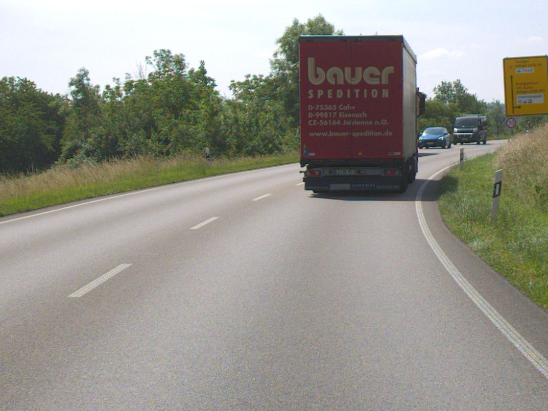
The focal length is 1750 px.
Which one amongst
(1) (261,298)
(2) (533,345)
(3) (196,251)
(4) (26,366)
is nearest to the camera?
(4) (26,366)

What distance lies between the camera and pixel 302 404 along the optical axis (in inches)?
393

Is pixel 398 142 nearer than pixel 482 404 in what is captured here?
No

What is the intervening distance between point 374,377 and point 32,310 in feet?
16.3

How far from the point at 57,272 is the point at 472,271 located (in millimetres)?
4639

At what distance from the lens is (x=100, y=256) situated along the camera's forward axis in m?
22.0

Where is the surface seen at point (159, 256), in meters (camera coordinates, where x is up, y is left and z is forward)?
(-0.64, 1.43, 21.90)

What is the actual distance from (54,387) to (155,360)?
150cm

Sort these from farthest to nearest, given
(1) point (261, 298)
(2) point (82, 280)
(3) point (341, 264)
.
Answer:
(3) point (341, 264) > (2) point (82, 280) > (1) point (261, 298)

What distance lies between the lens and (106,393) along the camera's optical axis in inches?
411

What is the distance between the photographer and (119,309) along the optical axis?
15.3m

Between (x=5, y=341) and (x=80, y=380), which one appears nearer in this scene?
(x=80, y=380)

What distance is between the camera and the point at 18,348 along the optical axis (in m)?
12.6

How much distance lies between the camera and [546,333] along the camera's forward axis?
13818mm

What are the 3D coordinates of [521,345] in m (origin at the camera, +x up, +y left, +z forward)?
(-1.03, -1.84, 12.98)

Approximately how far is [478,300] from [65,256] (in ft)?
23.3

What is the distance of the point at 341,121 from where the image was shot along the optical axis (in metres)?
42.0

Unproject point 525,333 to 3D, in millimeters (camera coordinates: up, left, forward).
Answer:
(-1000, -1984, 13819)

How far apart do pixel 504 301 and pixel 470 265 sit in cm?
429

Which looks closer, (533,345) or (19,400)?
(19,400)

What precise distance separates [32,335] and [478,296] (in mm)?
5213

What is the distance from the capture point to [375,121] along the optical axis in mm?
41930

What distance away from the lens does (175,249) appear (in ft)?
76.2
